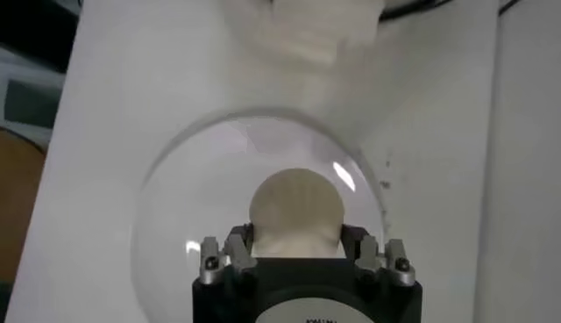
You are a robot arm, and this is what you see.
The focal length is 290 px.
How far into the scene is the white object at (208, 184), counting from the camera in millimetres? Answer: Estimated at 371 mm.
